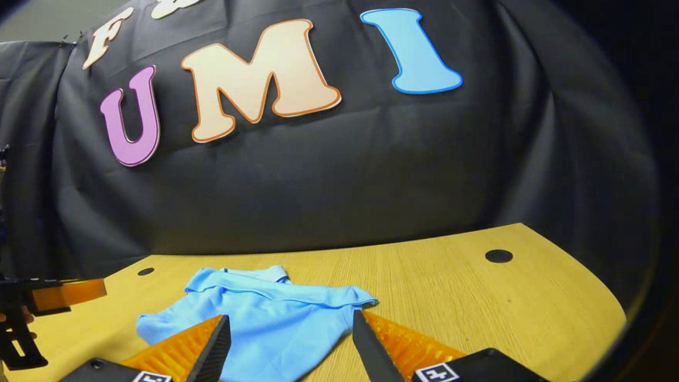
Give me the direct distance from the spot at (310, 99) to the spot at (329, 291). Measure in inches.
16.6
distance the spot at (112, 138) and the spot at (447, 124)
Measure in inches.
35.3
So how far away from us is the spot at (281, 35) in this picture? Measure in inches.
18.6
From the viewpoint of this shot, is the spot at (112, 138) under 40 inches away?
yes
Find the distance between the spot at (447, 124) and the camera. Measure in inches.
19.0
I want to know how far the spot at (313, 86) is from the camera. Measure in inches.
19.3
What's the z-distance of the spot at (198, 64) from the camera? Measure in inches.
18.8
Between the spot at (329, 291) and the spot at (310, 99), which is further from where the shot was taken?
spot at (310, 99)
